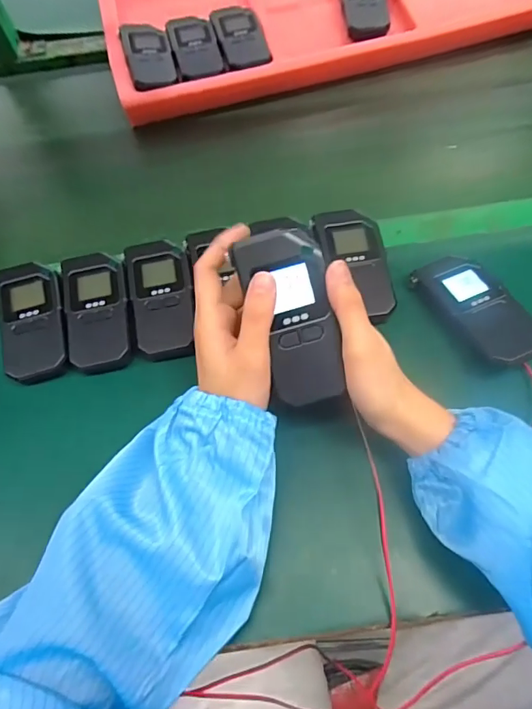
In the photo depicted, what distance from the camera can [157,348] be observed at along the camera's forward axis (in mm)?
406

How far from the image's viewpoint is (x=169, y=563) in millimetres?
275

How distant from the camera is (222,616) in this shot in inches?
11.35

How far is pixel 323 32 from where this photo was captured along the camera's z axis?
59.2cm

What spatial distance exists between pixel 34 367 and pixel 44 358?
0.035 ft

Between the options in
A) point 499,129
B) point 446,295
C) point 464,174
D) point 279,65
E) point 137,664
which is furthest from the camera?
point 464,174

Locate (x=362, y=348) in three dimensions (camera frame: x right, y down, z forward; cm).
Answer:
(6.3, -0.4, 30.3)

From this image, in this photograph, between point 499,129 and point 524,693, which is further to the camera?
point 499,129

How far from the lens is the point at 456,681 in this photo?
0.401 metres

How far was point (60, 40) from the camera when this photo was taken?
0.622m

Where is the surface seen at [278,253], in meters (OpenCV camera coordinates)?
(0.008, -0.066, 0.304)

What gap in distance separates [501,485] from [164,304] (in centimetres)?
29.5

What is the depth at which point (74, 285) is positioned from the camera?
426 millimetres

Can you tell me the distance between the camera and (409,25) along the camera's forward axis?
0.578 m

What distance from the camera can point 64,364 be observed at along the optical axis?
1.311ft

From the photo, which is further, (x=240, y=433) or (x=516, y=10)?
(x=516, y=10)

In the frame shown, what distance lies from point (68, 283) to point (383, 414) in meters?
0.302

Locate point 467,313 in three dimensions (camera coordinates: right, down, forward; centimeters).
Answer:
(16.7, -3.4, 38.6)

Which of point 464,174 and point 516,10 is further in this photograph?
point 464,174

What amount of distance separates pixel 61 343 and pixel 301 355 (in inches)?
8.66

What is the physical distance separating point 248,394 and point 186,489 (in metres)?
0.073

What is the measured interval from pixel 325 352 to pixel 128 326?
186mm

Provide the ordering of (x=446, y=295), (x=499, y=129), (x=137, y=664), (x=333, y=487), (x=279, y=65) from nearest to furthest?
(x=137, y=664), (x=333, y=487), (x=446, y=295), (x=279, y=65), (x=499, y=129)
